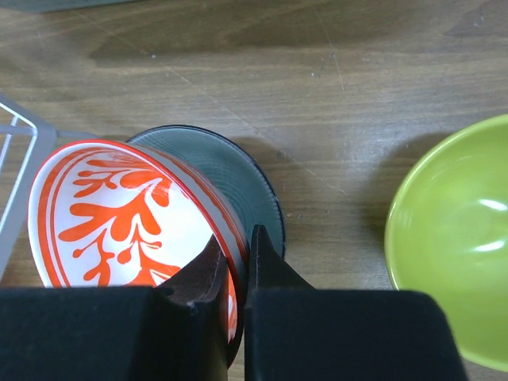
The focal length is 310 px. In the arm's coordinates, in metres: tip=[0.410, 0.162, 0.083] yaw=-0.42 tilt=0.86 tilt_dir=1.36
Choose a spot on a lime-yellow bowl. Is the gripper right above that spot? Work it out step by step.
Lime-yellow bowl: at (447, 233)
Spot straight below the gripper: (269, 217)
Gap right in the picture ≈ 0.103 m
Gap up in the picture ≈ -0.004 m
Picture right, in the arm's axes = (cos(yaw), sin(yaw)) = (cos(-0.42), sin(-0.42)) = (0.913, -0.408)
Picture up, in the arm's axes = (-sin(yaw), cos(yaw)) = (0.408, 0.913)
Move = gap right × picture right + gap up × picture up = 0.103 × (0.913, -0.408) + (-0.004) × (0.408, 0.913) = (0.092, -0.046) m
New position = tip + move = (0.410, 0.162) + (0.092, -0.046) = (0.502, 0.116) m
Length of the move = √(0.092² + (-0.046)²) = 0.103 m
Lined up (within 0.02 m)? 0.103 ≥ 0.02, so no
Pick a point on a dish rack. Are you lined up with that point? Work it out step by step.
Dish rack: at (41, 134)
Spot straight below the gripper: (269, 217)
Gap right in the picture ≈ -0.123 m
Gap up in the picture ≈ 0.054 m
Picture right, in the arm's axes = (cos(yaw), sin(yaw)) = (cos(-0.42), sin(-0.42)) = (0.913, -0.408)
Picture up, in the arm's axes = (-sin(yaw), cos(yaw)) = (0.408, 0.913)
Move = gap right × picture right + gap up × picture up = -0.123 × (0.913, -0.408) + 0.054 × (0.408, 0.913) = (-0.090, 0.099) m
New position = tip + move = (0.410, 0.162) + (-0.090, 0.099) = (0.320, 0.261) m
Length of the move = √((-0.090)² + 0.099²) = 0.134 m
Lined up (within 0.02 m)? 0.134 ≥ 0.02, so no
